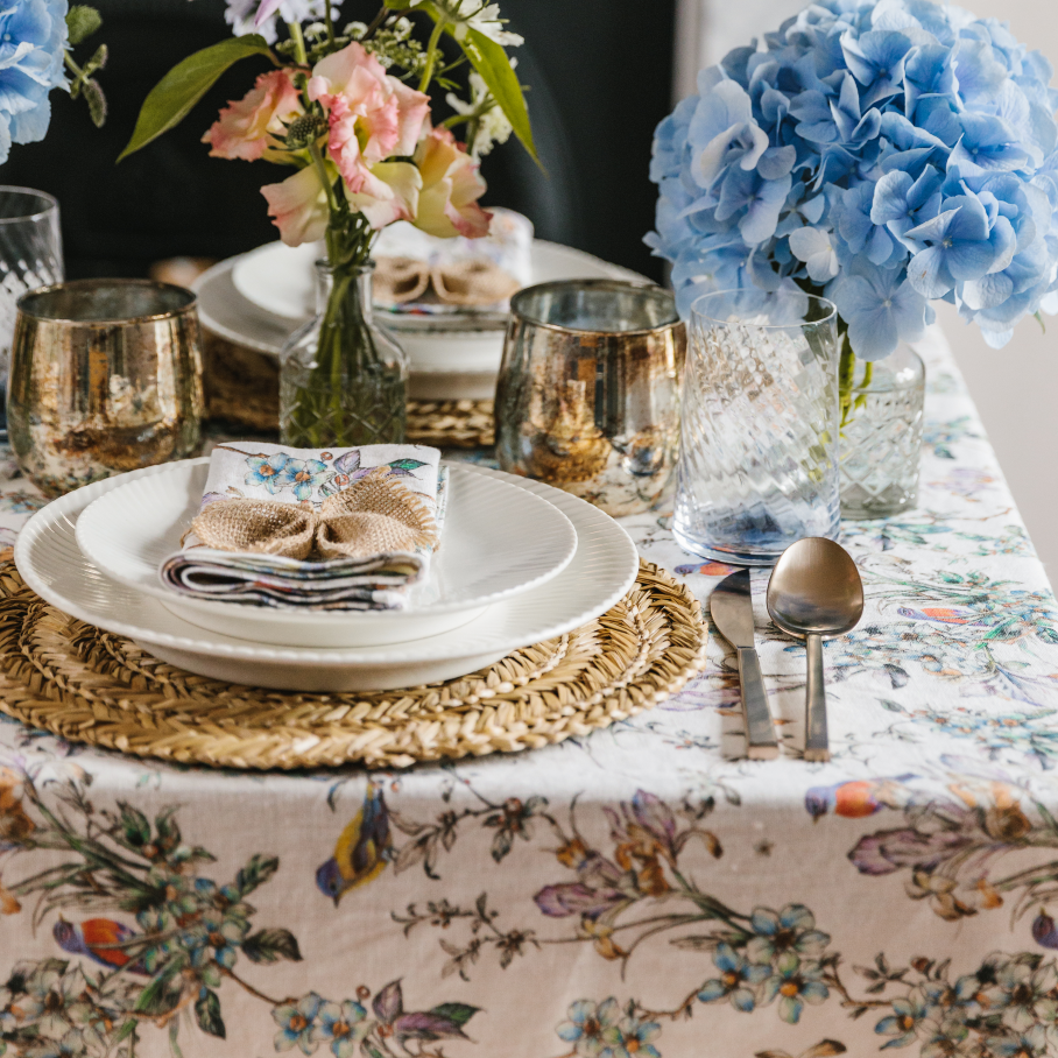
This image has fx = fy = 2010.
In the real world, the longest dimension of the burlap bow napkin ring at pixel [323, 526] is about 10.6 cm.
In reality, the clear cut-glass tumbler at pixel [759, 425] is 7.6 cm wide.
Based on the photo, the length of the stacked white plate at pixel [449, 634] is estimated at 25.9 cm.
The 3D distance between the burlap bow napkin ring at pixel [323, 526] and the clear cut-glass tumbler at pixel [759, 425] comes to 23.7 cm.
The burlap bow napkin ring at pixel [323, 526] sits 87.2 cm from the camera.
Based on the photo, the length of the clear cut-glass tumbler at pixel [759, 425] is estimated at 13.4 cm.
